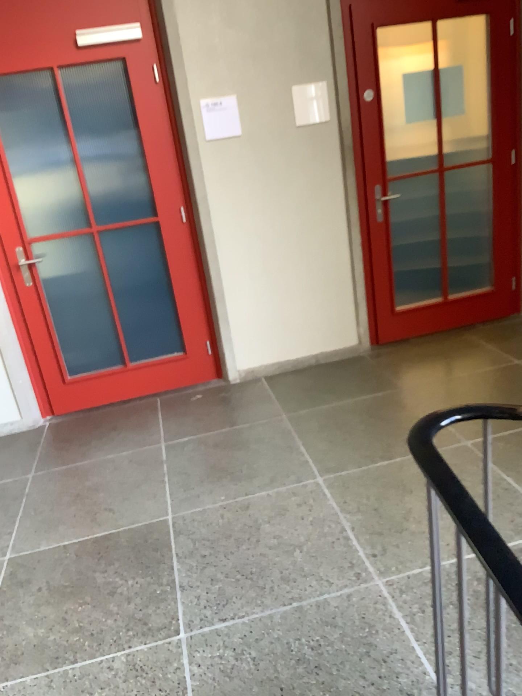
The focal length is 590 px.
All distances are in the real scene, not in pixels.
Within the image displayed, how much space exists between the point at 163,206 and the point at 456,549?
9.11 feet

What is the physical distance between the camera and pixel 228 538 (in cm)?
236

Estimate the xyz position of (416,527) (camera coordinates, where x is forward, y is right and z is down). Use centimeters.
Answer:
(226, 59, 70)

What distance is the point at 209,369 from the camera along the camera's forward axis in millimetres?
3881

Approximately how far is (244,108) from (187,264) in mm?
969

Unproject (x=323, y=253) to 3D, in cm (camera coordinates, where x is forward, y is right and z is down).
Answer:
(374, 39, -59)

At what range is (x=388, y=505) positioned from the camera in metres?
2.41

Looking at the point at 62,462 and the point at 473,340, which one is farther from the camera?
the point at 473,340

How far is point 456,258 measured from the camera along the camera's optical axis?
158 inches

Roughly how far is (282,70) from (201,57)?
0.47 metres

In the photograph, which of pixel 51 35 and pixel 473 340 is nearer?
pixel 51 35

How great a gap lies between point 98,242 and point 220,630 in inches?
92.8

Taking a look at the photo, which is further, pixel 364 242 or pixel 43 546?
pixel 364 242

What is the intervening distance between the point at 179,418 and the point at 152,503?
0.83 meters

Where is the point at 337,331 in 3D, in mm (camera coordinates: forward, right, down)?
(3930, 504, -96)

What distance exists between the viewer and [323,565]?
2.14 metres

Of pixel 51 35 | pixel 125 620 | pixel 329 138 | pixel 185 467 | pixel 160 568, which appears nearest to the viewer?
pixel 125 620

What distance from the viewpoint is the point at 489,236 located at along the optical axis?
3996 mm

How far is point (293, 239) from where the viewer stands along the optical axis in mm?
3668

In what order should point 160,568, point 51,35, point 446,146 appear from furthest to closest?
point 446,146
point 51,35
point 160,568

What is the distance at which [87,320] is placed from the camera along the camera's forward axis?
360 centimetres

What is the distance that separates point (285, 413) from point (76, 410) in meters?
1.38

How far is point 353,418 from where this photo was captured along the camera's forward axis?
315 cm
